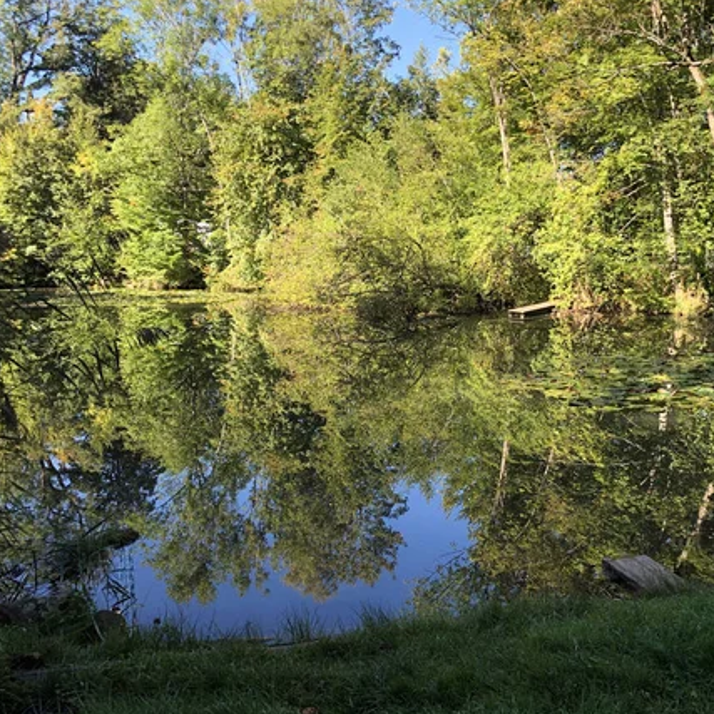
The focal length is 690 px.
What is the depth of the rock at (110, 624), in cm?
403.9
